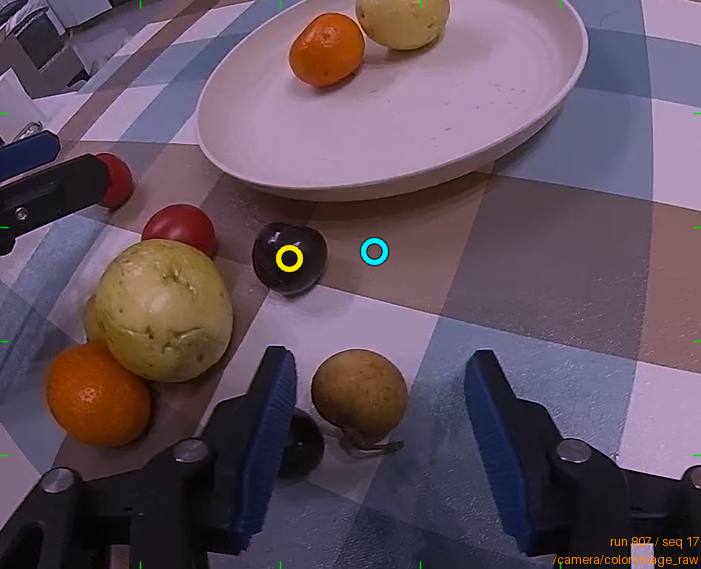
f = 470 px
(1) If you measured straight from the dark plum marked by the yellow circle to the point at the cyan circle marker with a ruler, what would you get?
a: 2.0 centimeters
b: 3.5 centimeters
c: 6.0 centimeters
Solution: b
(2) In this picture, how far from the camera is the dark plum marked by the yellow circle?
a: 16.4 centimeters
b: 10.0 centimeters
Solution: a
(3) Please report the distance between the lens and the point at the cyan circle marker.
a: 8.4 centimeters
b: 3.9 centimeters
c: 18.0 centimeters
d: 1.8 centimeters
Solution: c
